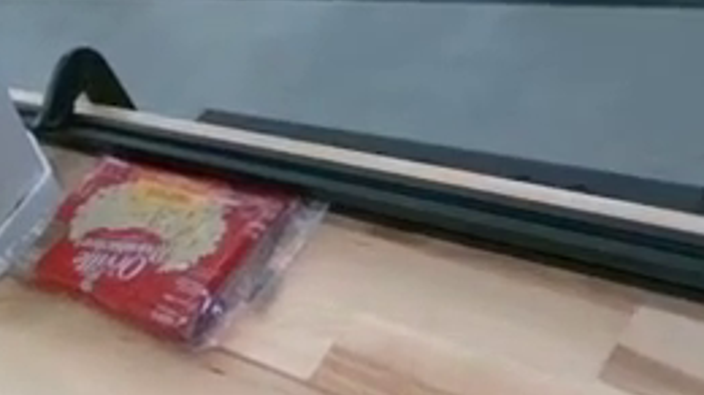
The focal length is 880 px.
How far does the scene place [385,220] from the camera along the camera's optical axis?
460 millimetres

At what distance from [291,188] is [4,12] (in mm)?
2936

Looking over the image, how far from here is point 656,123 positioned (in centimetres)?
168.9

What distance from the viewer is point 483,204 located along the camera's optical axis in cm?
43.0

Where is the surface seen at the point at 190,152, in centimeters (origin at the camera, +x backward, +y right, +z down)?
(-53.1, -9.8, -2.6)

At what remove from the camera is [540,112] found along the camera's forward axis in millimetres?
1804

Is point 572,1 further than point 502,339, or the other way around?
point 572,1

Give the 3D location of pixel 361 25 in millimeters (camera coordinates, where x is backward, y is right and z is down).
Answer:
(-2260, 15, -418)

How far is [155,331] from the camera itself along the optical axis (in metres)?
0.445

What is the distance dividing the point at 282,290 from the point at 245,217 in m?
0.051

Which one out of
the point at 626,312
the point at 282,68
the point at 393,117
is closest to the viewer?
the point at 626,312

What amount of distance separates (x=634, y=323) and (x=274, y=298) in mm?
171

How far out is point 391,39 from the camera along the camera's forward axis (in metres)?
2.173

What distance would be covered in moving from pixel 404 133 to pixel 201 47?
2.671 feet

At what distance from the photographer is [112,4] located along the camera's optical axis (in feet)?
9.274

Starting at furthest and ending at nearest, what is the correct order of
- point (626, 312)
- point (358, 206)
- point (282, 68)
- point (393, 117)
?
point (282, 68) > point (393, 117) > point (358, 206) > point (626, 312)

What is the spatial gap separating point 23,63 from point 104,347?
2.501 meters

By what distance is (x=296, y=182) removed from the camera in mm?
480

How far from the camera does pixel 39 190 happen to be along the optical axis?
1.788 ft

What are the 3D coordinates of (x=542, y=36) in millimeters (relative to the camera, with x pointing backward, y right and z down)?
(-1992, 400, -337)

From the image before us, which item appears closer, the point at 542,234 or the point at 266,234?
the point at 542,234

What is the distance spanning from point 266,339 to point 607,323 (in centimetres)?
15.7

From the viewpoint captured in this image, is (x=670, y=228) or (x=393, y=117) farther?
(x=393, y=117)
